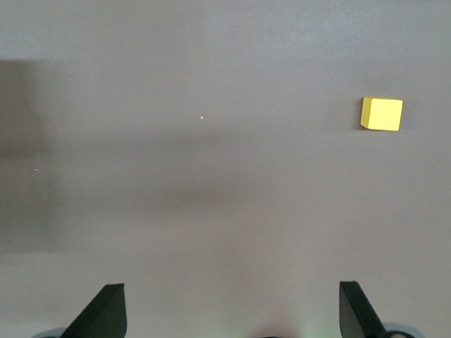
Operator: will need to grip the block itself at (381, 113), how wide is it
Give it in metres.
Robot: 0.059 m wide.
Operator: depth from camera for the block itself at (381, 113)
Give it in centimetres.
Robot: 57.4 cm from the camera.
